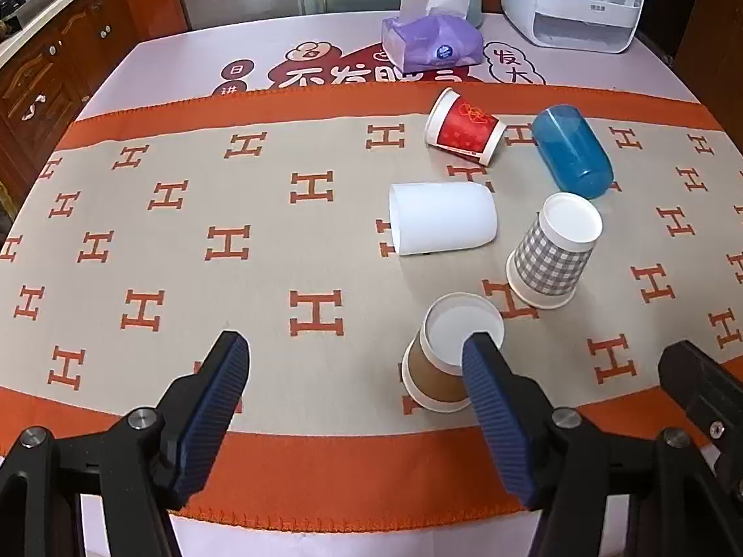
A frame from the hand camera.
Which side of the blue cup seen at x=570, y=149, left or right, should a spoon go if it must sit between the blue cup seen at x=570, y=149 and the purple tissue pack seen at x=435, y=42 in the picture?
(a) left
(b) right
=> (a) left
Taking x as the pixel column, increasing rightward, which object would argmin over x return: the white cup seen at x=431, y=217 or the blue cup seen at x=570, y=149?
(a) the white cup
(b) the blue cup
=> (a) the white cup
